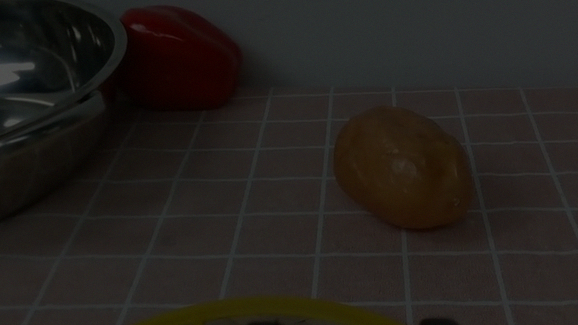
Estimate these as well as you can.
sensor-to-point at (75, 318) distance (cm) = 36
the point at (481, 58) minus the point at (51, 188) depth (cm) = 13
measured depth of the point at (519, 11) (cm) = 56
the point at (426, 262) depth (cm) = 38
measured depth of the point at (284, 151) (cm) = 50
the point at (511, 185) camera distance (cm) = 44
